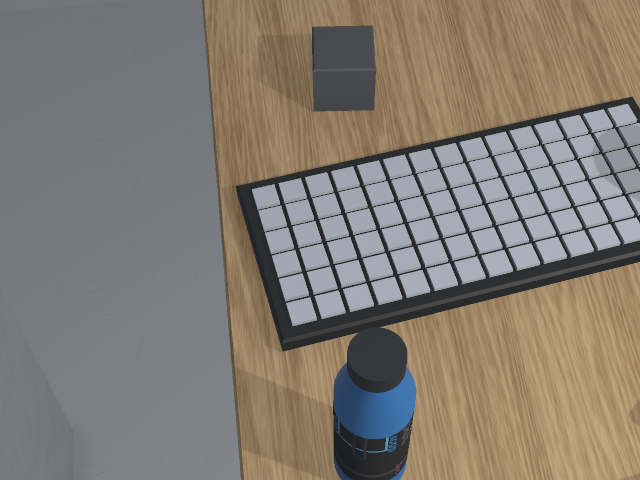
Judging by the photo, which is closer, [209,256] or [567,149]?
[567,149]

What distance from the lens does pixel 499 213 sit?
0.700 meters

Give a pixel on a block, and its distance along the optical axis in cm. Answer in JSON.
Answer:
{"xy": [343, 68], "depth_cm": 73.8}

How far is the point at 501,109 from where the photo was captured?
775 millimetres

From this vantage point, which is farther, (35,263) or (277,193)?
(35,263)

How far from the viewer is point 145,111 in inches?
78.55

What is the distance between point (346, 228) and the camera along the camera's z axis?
27.35 inches

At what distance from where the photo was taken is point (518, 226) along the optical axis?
0.694 m

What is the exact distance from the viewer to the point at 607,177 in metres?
0.716

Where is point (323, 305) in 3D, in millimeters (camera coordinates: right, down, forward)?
(2, 42, 661)

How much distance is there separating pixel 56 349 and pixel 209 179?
16.56 inches

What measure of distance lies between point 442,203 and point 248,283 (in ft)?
0.469

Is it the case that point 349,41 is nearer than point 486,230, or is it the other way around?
point 486,230

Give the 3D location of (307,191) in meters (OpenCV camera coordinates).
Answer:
(-0.009, -0.034, 0.716)

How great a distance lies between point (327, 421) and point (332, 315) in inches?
2.68

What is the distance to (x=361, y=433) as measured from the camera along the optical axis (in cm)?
54.0

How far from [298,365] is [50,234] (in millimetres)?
1270

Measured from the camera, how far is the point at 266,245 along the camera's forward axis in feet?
2.268
